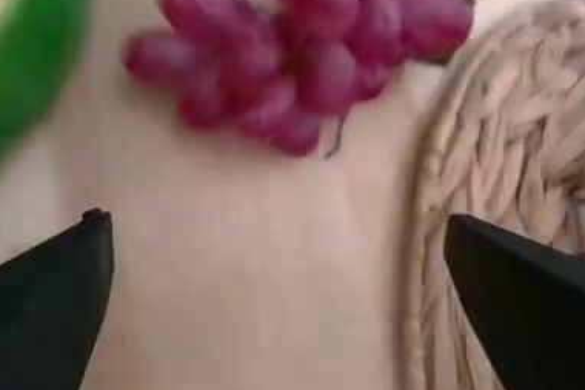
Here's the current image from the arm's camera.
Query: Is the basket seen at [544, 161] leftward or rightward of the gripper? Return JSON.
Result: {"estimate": "right"}
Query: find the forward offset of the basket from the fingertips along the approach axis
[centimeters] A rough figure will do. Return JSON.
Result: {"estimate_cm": 9}
